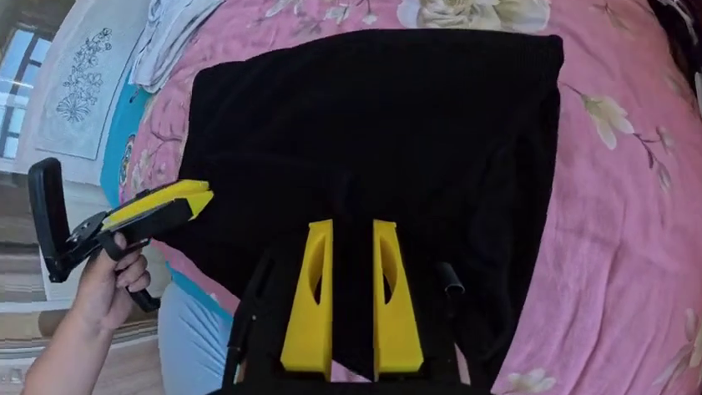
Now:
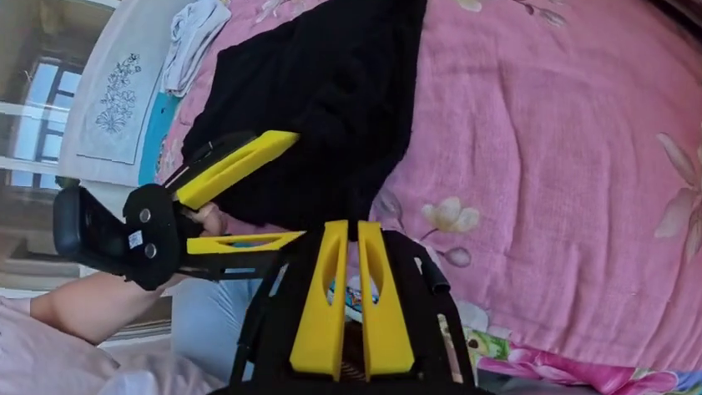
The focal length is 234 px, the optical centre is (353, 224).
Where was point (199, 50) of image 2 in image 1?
[182, 37]
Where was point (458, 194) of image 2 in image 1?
[543, 366]
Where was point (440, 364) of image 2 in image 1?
on the gripper
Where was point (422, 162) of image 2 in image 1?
[522, 335]
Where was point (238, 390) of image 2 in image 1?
on the gripper
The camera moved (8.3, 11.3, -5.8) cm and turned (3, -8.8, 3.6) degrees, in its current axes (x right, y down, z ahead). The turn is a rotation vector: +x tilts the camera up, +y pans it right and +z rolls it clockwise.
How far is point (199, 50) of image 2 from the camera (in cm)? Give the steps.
In image 1: (182, 37)
Lens distortion: too large to triangulate
Depth ~ 42.1 cm
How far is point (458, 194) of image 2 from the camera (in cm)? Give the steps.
In image 1: (543, 366)
Lens distortion: too large to triangulate
Depth ~ 14.1 cm
